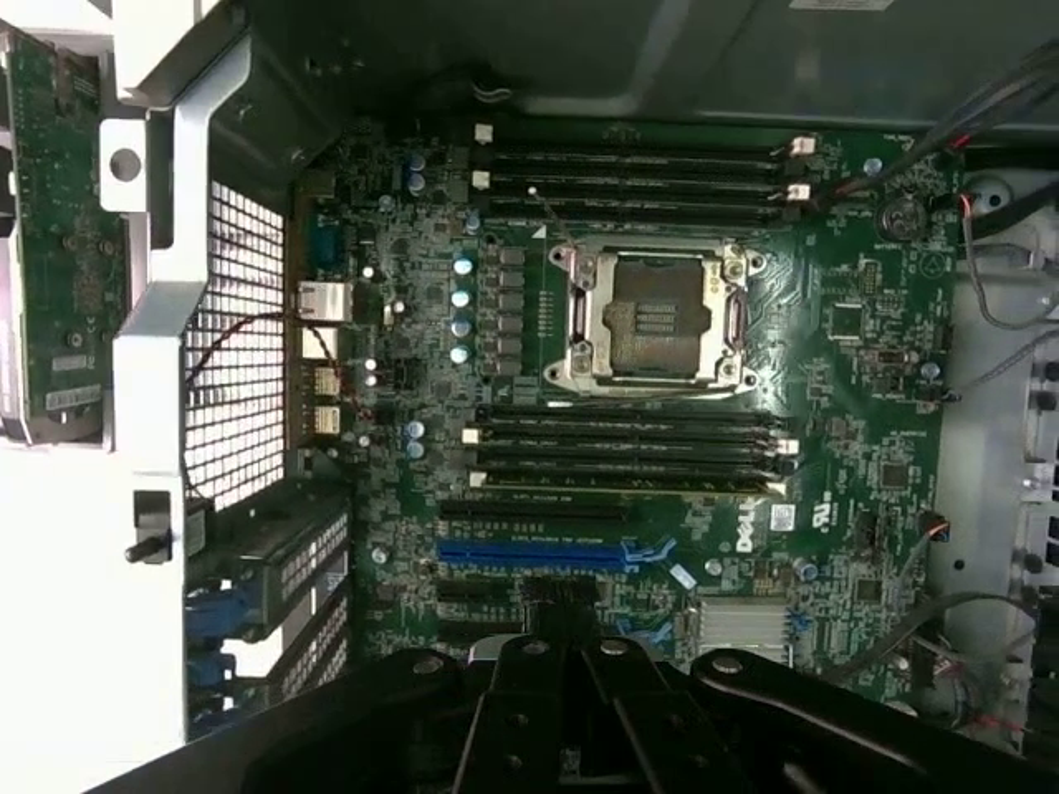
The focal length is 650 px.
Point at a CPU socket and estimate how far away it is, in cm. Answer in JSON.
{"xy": [656, 318], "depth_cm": 31.2}
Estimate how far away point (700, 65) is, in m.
0.252
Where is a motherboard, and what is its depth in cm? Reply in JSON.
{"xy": [637, 381], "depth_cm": 31.4}
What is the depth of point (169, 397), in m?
0.168
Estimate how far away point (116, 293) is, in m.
0.306
